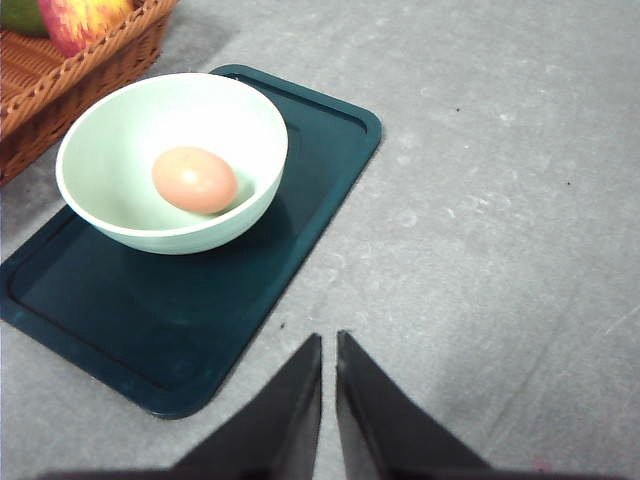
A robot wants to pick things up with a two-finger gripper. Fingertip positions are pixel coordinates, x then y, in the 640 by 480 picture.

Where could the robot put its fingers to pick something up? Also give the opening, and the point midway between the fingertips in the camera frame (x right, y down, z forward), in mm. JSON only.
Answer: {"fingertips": [[67, 220], [206, 178]], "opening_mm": 86, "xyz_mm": [-120, -25, 287]}

